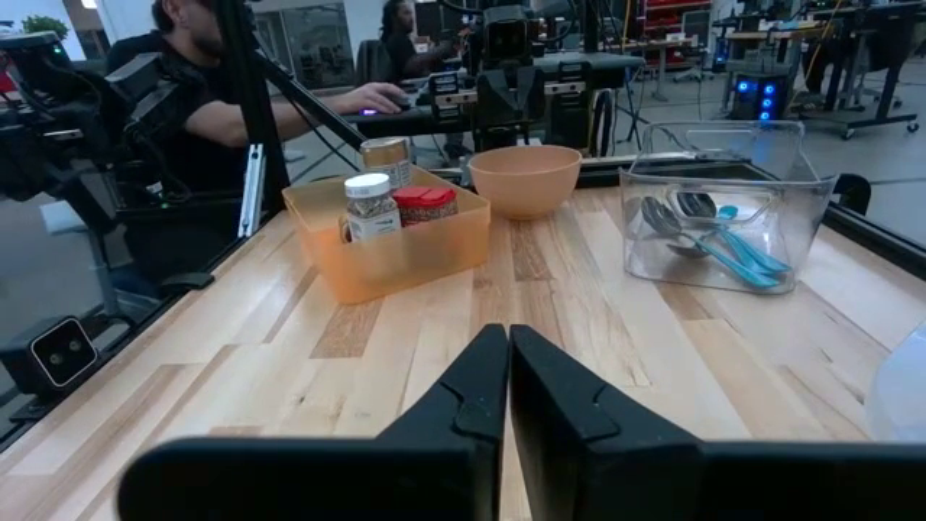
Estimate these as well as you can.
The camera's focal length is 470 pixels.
Q1. Is the tan bowl at <525, 175> more than 10 in in width?
A1. No

Q2. How do the tan bowl at <525, 175> and the red-lidded jar at <426, 203> compare, which is closer to the camera?
A2. The red-lidded jar

Q3. Checking: how far is the tan bowl at <525, 175> from the red-lidded jar at <426, 203>?
A3. 5.8 in

